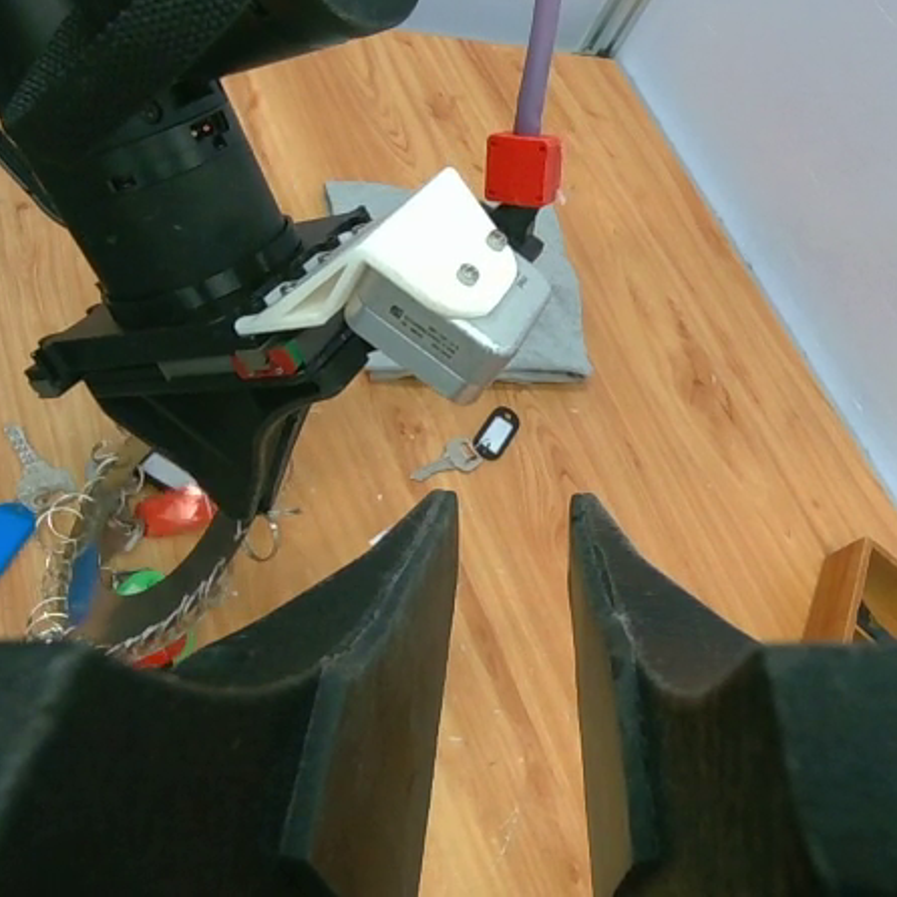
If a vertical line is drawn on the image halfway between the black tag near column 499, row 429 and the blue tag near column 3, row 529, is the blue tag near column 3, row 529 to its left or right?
left
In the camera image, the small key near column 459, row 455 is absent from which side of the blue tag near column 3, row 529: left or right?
left
